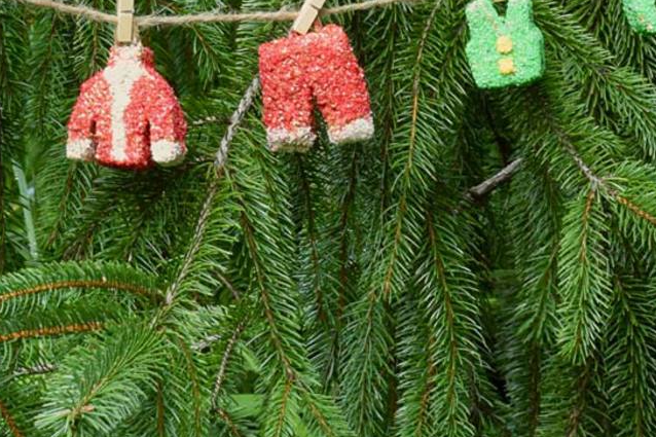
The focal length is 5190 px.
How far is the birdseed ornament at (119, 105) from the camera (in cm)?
273.8
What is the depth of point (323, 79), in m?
2.728
